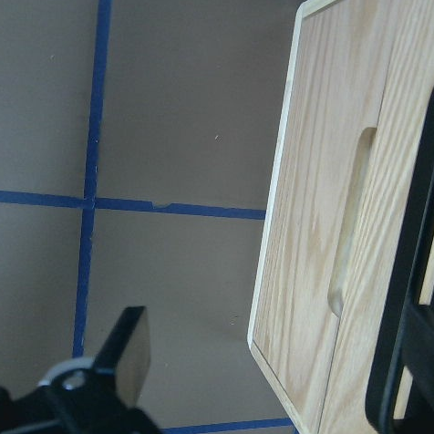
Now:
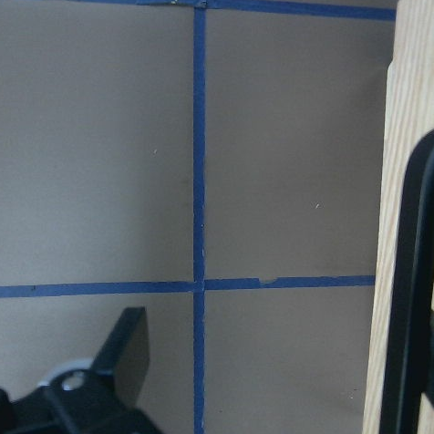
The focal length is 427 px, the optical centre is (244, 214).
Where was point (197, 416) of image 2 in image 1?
[78, 334]
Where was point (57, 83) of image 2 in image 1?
out of view
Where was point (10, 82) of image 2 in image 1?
out of view
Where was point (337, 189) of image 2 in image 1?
[236, 123]
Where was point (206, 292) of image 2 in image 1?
[96, 210]
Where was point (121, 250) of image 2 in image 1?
[6, 156]
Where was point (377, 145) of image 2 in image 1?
[277, 85]
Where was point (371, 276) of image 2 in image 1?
[261, 211]
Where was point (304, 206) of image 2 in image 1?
[203, 135]
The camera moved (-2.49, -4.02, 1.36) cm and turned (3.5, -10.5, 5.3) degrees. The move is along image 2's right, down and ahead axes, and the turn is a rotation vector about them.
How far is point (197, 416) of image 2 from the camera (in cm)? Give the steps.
Match in image 1: (78, 334)
Lens distortion: small
With the camera's turn undone = (78, 334) rotated by (-3.5, 10.5, -5.3) degrees = (173, 367)
Parallax in y = 367 − 416 = -49 px
Pixels from centre = 367 − 214 = 153 px
Depth = (focal length × move down − pixels from centre × move ahead) / parallax = (427 × (-4.02) − 153 × 1.36) / (-49) = (-1716.54 − 208.08) / (-49) = -1924.62 / (-49) = 39.3 cm
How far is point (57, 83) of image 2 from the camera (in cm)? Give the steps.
Match in image 1: out of view, so can't triangulate
Estimated depth ≈ 34.0 cm
